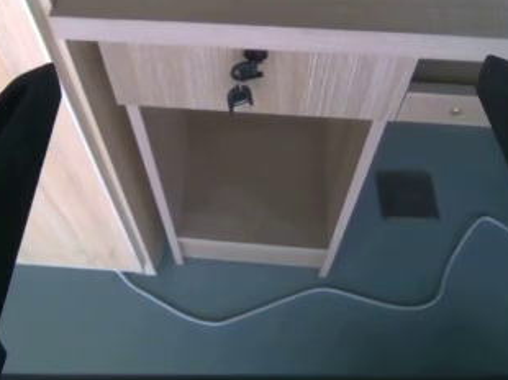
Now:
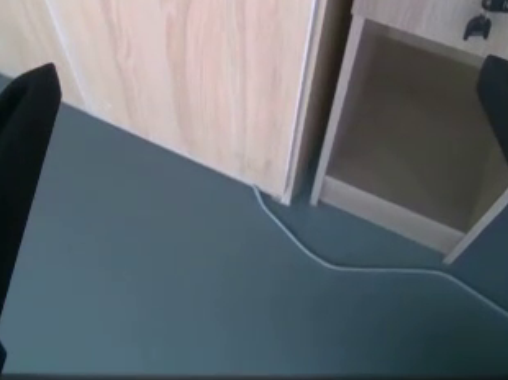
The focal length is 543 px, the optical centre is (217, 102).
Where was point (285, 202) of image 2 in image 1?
[151, 273]
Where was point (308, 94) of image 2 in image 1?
[115, 185]
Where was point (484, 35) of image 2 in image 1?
[248, 100]
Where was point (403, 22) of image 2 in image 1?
[171, 102]
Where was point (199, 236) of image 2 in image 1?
[69, 346]
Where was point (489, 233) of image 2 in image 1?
[351, 230]
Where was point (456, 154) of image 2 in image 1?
[297, 170]
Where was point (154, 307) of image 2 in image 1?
out of view
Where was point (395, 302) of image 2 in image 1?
[285, 337]
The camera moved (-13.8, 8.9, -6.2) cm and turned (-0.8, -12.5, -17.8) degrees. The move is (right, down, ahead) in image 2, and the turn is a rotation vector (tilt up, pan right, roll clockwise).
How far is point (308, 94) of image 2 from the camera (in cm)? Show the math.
Same point in image 1: (115, 185)
Lens distortion: small
With the camera's turn undone = (115, 185) rotated by (0.8, 12.5, 17.8) degrees = (214, 159)
Parallax in x = 214 - 308 = -94 px
Pixels from centre = 214 - 217 = -3 px
Depth = (focal length * move right - pixels from centre * move ahead) / parallax = (543 * (-13.8) - (-3) * (-6.2)) / (-94) = (-7493.4 - 18.6) / (-94) = -7512 / (-94) = 79.9 cm
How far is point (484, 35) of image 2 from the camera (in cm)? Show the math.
Same point in image 1: (248, 100)
Lens distortion: small
With the camera's turn undone = (248, 100) rotated by (0.8, 12.5, 17.8) degrees = (369, 121)
Parallax in x = 369 - 484 = -115 px
Pixels from centre = 369 - 217 = 152 px
Depth = (focal length * move right - pixels from centre * move ahead) / parallax = (543 * (-13.8) - 152 * (-6.2)) / (-115) = (-7493.4 - (-942.4)) / (-115) = -6551 / (-115) = 57.0 cm
